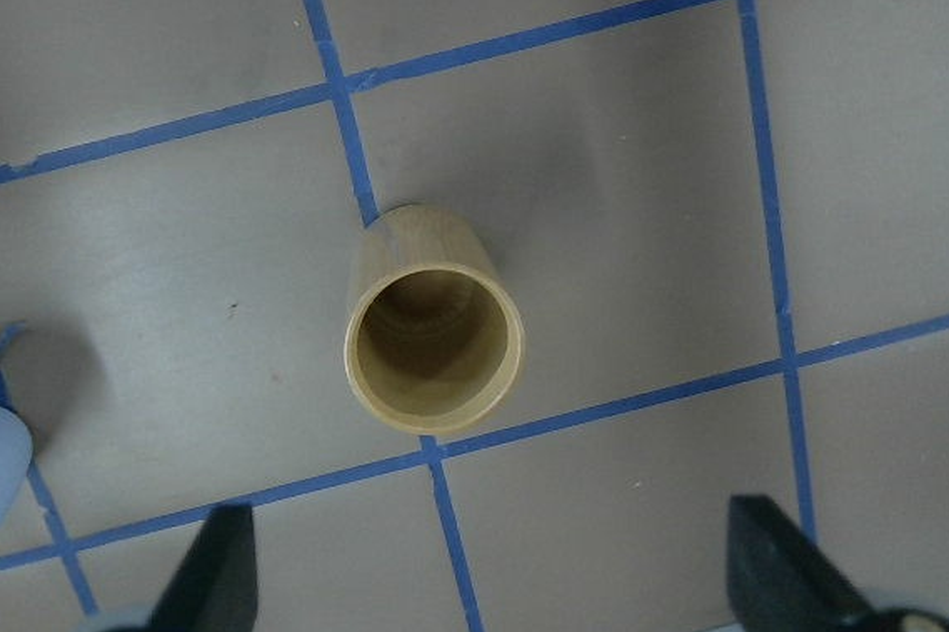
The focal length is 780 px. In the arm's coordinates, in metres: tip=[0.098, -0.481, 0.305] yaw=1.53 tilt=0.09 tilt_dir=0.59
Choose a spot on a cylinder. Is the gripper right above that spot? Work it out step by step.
Cylinder: pixel (434, 341)
Where the gripper would land: (421, 237)
Offset right in the image ≈ 0.005 m
Offset up in the image ≈ -0.057 m
Image right, in the arm's axes = (cos(yaw), sin(yaw)) = (cos(1.53), sin(1.53)) = (0.041, 0.999)
Image up, in the arm's axes = (-sin(yaw), cos(yaw)) = (-0.999, 0.041)
Move = offset right × image right + offset up × image up = 0.005 × (0.041, 0.999) + (-0.057) × (-0.999, 0.041) = (0.057, 0.003) m
Goal = tip + move = (0.098, -0.481) + (0.057, 0.003) = (0.155, -0.478) m
Length of the move = √(0.057² + 0.003²) = 0.057 m
Lined up (within 0.02 m)? 0.057 ≥ 0.02, so no
